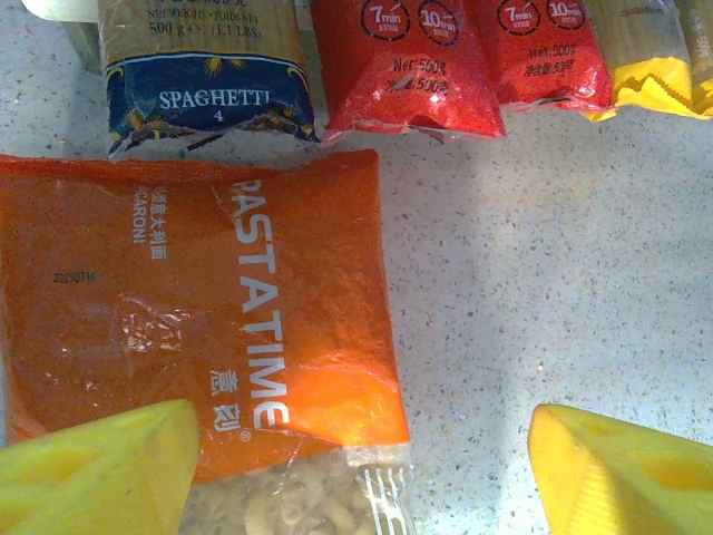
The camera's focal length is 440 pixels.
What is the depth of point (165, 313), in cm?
18.0
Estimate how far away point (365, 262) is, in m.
0.210
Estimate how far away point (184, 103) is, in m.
0.157
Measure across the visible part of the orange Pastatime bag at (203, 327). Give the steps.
Physical size ~ 14.8 cm
Opposite edges: (200, 162), (206, 479)
Size in the image = sqrt((206 - 200)**2 + (479 - 162)**2) = 317 px
